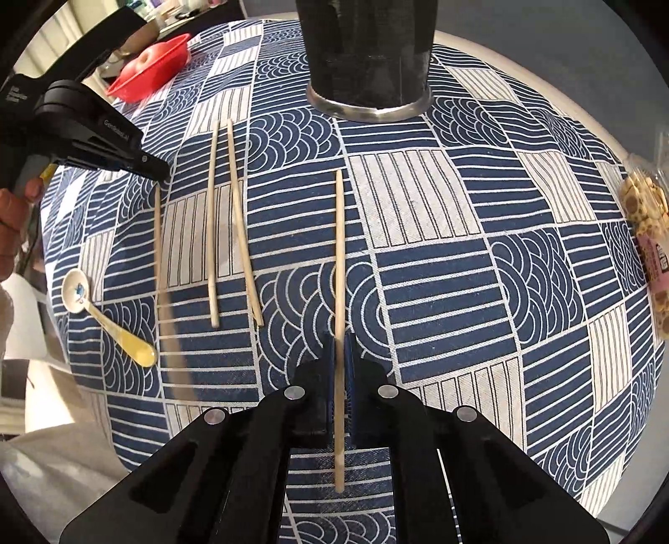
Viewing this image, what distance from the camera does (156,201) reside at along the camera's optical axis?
176mm

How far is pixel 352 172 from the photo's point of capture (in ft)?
0.529

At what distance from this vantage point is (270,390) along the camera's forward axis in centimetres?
12.6

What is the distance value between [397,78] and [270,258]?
157mm

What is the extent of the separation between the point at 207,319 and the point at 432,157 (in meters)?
0.186

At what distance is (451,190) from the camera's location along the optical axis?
0.150m

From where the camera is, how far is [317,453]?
114 mm

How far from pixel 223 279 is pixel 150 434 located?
0.126 metres

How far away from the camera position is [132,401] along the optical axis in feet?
0.419

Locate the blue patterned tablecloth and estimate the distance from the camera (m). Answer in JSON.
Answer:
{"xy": [460, 260], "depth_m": 0.137}

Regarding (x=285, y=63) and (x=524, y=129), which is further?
(x=285, y=63)

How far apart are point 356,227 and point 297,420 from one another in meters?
0.113

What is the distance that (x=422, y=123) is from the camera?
17.2 cm

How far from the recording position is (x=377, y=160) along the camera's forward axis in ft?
0.533

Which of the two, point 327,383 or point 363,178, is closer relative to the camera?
point 327,383

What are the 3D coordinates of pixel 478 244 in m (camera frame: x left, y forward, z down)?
(-0.088, 0.139, -0.020)

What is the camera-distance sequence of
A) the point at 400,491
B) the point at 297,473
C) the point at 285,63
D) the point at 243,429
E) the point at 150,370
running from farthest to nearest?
the point at 285,63 > the point at 150,370 > the point at 297,473 > the point at 243,429 > the point at 400,491

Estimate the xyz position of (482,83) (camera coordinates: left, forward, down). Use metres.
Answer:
(-0.168, 0.191, -0.219)
